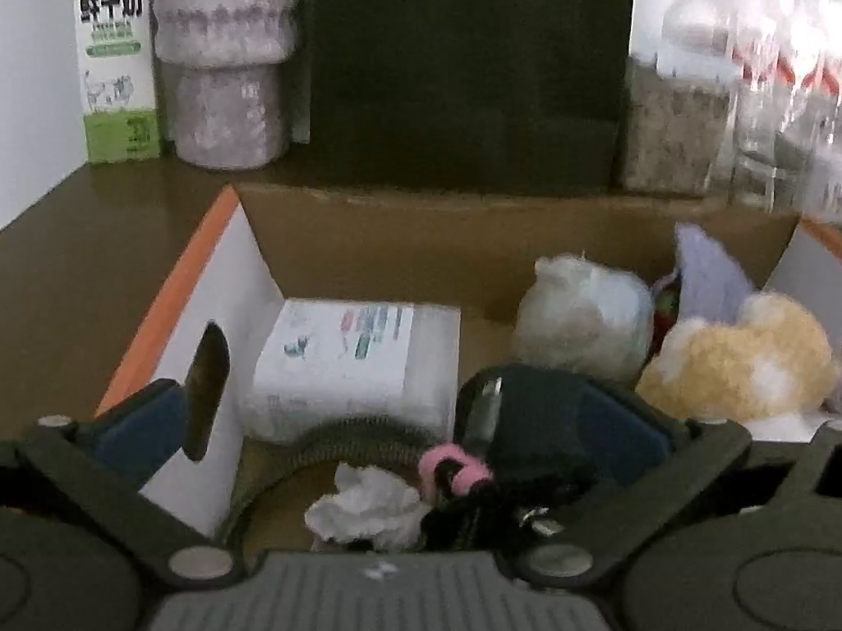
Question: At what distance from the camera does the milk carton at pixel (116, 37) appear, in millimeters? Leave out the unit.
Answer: 493

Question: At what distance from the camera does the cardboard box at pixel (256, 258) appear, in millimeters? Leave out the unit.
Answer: 307

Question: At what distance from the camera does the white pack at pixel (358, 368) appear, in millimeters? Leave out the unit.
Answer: 221

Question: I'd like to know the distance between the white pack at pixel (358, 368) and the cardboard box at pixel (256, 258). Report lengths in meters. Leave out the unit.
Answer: 0.108

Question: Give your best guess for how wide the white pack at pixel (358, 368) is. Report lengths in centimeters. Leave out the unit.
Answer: 7.6

